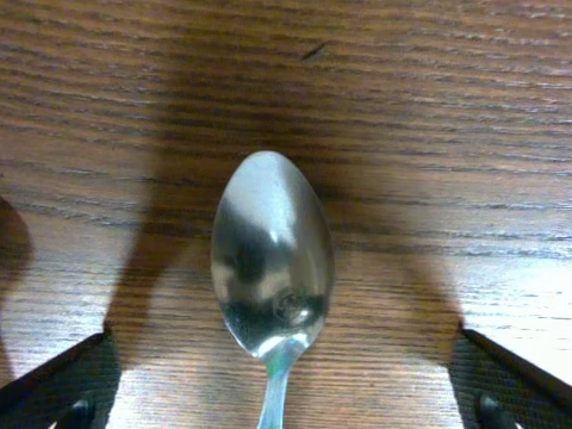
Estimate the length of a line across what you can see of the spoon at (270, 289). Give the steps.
True size: about 2.5 cm
Endpoints: (213, 289), (331, 289)
Size in pixels = 331 - 213 = 118 px
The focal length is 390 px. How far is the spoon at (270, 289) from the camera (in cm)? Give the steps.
Depth = focal length * true size / size in pixels = 390 * 2.5 / 118 = 8.3 cm
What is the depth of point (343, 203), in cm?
8.5
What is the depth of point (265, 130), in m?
0.080
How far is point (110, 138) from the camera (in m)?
0.081
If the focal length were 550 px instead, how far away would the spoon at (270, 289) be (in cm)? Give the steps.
Depth = focal length * true size / size in pixels = 550 * 2.5 / 118 = 11.7 cm
